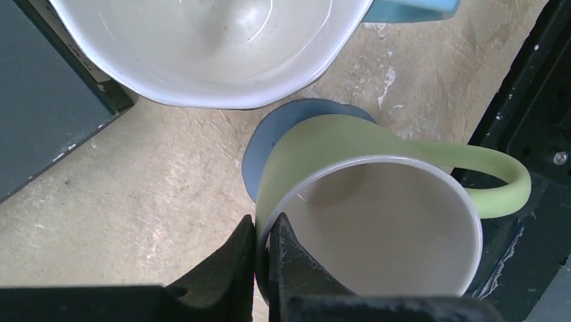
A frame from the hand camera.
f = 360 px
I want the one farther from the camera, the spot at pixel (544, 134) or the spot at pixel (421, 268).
the spot at pixel (544, 134)
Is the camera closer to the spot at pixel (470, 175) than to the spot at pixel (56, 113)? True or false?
false
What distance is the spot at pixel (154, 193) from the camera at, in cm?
21.9cm
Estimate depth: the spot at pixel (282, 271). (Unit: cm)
8.5cm
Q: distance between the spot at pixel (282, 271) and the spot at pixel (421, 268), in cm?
9.1cm
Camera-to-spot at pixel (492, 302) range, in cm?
27.1cm
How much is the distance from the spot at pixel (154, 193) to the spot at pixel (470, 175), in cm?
21.2cm
